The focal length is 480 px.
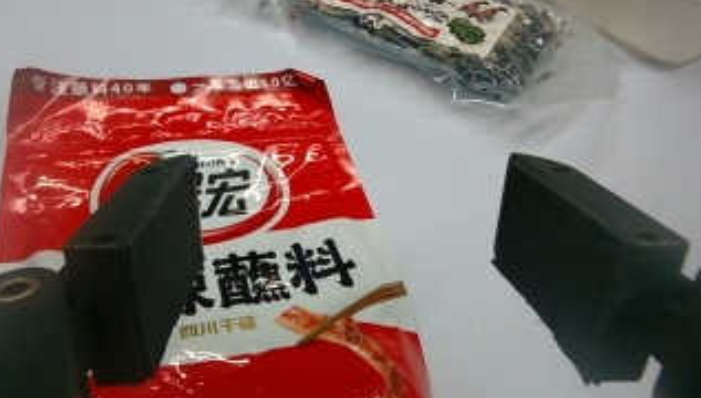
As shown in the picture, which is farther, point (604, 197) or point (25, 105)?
point (25, 105)

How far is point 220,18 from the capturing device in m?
0.321

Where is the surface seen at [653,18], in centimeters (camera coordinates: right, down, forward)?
(21.3, -12.7, 35.5)

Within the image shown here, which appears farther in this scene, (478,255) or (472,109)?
(472,109)

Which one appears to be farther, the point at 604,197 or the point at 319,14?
the point at 319,14

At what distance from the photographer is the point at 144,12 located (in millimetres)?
312

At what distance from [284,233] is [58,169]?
0.338 ft

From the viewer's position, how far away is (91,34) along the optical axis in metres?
0.285

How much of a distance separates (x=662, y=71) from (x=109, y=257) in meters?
0.417

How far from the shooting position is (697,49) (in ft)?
1.166

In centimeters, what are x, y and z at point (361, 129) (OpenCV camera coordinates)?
(0.6, -3.8, 26.7)

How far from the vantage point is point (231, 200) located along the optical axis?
0.699ft

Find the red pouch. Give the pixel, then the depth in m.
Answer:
[226, 277], 0.180 m

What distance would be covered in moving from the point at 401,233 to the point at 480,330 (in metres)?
0.054

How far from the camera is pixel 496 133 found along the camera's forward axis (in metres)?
0.285

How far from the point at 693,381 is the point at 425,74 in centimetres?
26.6

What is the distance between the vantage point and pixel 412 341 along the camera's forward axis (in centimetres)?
17.9

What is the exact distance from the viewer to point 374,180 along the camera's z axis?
0.241 meters

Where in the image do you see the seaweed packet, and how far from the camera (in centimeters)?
(425,16), 33.3 centimeters
